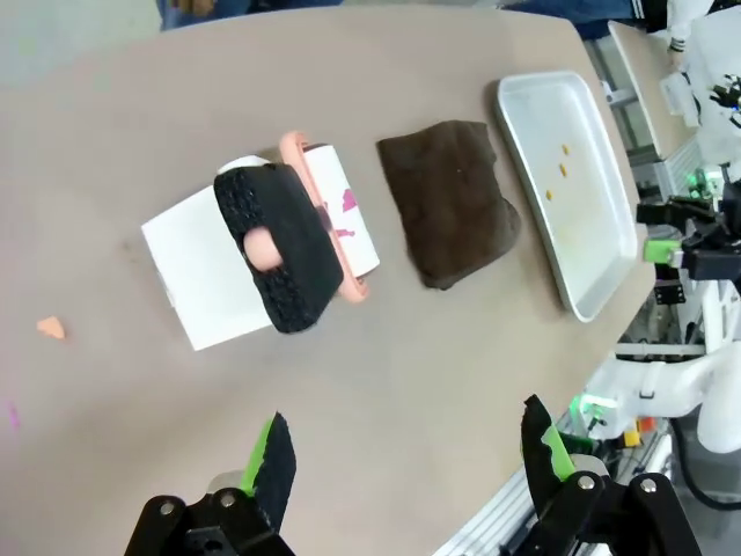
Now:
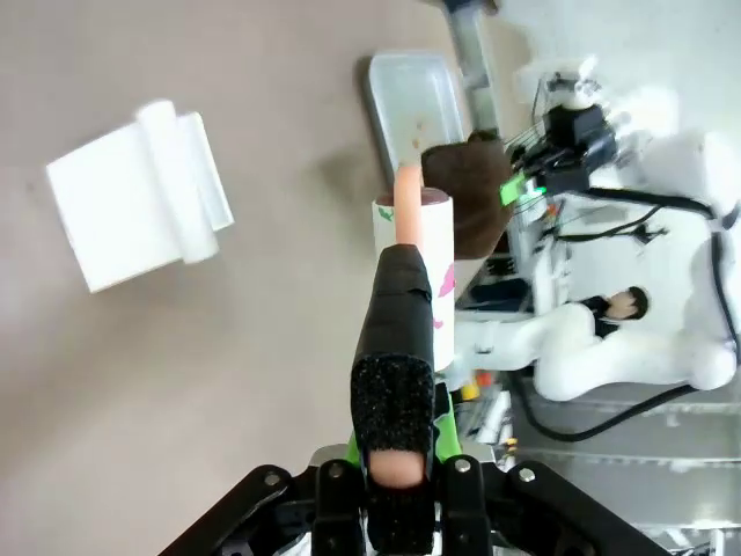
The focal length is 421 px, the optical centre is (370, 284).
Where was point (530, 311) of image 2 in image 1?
[700, 342]
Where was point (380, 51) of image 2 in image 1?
[509, 75]
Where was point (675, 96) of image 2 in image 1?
out of view
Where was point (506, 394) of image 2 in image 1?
[668, 438]
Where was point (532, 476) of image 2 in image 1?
on the gripper
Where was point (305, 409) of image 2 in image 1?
[436, 469]
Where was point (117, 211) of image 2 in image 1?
[212, 271]
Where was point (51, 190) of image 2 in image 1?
[149, 250]
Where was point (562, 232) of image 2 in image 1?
hidden
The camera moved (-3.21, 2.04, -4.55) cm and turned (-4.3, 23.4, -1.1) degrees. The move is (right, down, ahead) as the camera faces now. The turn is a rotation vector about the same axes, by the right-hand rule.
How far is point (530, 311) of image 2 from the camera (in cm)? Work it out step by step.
In image 1: (700, 342)
Lens distortion: too large to triangulate
Depth by eye ≈ 219.7 cm
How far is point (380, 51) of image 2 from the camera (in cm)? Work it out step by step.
In image 1: (509, 75)
Lens distortion: too large to triangulate
Depth by eye ≈ 59.5 cm
